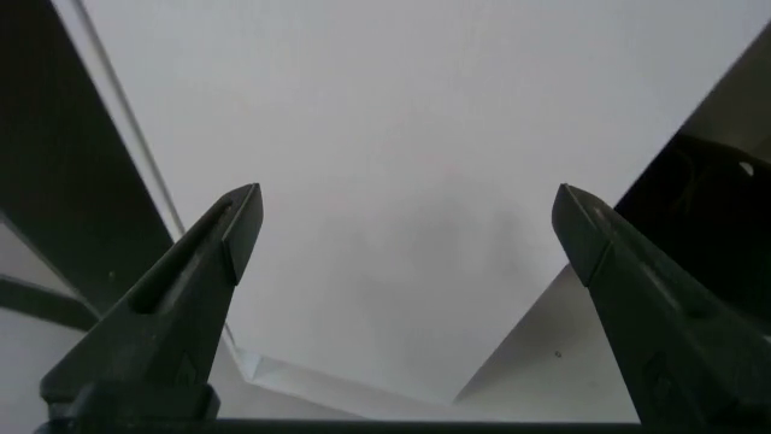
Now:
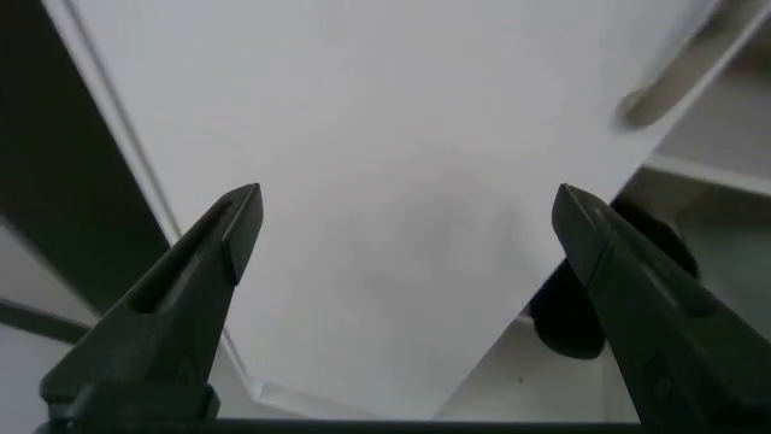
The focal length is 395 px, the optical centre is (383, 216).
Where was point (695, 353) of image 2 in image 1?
on the gripper
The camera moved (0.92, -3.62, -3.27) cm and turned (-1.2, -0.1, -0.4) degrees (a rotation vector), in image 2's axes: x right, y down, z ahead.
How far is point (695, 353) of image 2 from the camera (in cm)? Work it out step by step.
In image 1: it moves with the camera, so can't triangulate
Estimated depth ≈ 7.1 cm
